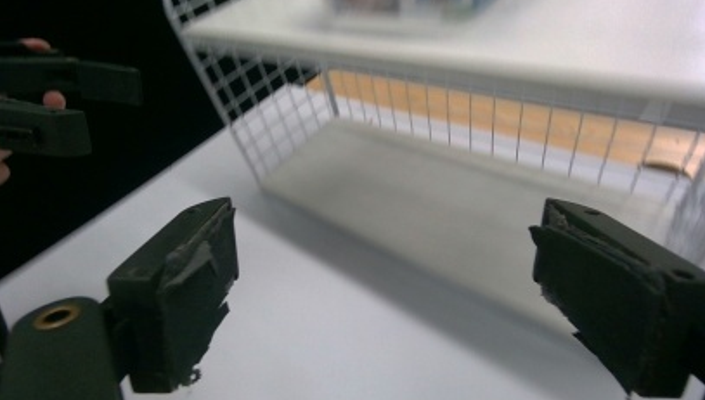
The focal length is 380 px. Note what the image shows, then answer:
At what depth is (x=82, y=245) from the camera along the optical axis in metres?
0.466

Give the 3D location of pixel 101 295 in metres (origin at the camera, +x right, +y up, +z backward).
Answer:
(-0.269, -0.102, -0.400)

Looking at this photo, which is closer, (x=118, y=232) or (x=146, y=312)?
(x=146, y=312)

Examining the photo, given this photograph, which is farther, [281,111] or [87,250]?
[281,111]

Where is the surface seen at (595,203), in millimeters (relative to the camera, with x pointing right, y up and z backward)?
(212, -3, -327)

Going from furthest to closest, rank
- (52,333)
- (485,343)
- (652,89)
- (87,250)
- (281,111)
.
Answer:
(281,111)
(87,250)
(485,343)
(652,89)
(52,333)

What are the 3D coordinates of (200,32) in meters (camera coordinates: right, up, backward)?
(-0.141, 0.156, -0.345)

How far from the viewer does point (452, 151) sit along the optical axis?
41.6 cm

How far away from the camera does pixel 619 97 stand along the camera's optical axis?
17.7 cm

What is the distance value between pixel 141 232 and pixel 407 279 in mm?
334

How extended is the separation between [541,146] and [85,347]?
44.5 cm

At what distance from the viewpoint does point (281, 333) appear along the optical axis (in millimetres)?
327

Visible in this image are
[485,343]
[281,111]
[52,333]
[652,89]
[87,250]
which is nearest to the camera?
[52,333]

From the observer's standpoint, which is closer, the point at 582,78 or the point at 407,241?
the point at 582,78

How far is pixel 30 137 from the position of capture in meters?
0.189

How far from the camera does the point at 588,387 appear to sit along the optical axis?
0.803 ft

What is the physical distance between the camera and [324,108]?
0.559 m

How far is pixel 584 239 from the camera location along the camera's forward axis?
0.079 meters

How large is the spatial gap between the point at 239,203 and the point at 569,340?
363 millimetres

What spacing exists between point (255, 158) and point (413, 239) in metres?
0.271

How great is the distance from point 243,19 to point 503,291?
1.058 ft

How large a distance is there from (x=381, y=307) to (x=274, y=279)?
11.3cm

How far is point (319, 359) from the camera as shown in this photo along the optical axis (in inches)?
11.92
